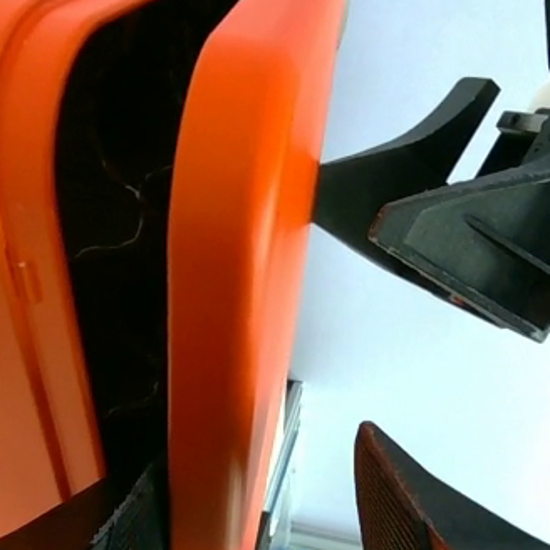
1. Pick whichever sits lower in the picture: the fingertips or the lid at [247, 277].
The fingertips.
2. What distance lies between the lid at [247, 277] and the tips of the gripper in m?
Roughly 0.069m.
